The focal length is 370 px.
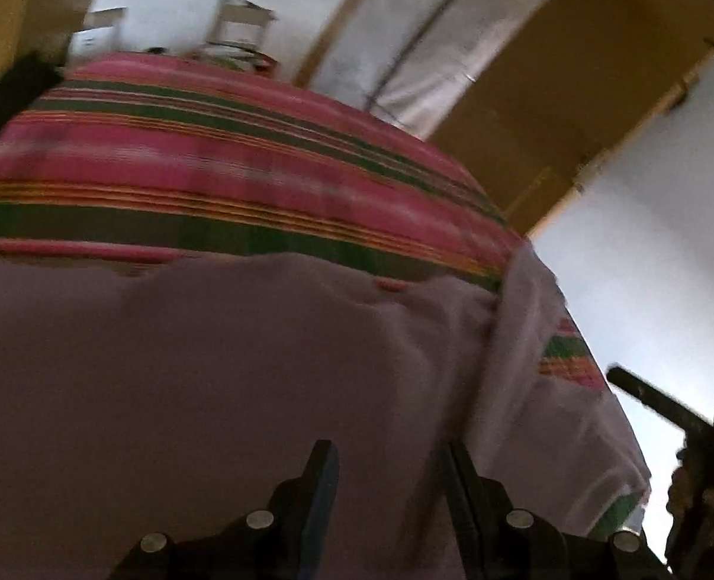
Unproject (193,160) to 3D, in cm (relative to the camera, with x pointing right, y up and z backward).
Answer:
(-14.0, 11.5, -27.8)

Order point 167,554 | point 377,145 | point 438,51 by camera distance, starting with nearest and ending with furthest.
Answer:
point 167,554 → point 377,145 → point 438,51

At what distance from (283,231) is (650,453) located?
132.3 cm

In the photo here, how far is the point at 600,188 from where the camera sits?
113.8 centimetres

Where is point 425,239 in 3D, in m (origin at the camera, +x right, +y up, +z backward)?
(0.071, 0.054, -0.378)

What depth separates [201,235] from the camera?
0.225m

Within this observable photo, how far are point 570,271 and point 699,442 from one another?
1210 millimetres

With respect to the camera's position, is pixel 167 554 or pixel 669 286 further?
pixel 669 286

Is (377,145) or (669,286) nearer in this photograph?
(377,145)

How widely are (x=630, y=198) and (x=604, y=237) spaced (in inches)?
7.46

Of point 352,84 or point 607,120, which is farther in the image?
point 352,84

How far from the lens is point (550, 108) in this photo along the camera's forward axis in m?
1.073

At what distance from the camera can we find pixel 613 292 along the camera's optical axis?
3.577 feet

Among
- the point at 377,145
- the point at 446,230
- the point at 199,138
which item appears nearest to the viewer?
the point at 199,138

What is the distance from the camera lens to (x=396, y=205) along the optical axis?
1.315ft

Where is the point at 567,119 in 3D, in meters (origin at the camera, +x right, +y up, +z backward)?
(0.698, 0.635, -1.020)

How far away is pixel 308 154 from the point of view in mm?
384

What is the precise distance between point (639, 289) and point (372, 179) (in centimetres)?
112.5

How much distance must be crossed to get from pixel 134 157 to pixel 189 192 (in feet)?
0.224

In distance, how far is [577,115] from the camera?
3.247ft

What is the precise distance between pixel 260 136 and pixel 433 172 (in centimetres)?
30.5

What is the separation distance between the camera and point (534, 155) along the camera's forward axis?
3.697ft

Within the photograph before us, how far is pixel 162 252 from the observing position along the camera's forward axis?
19.9 cm
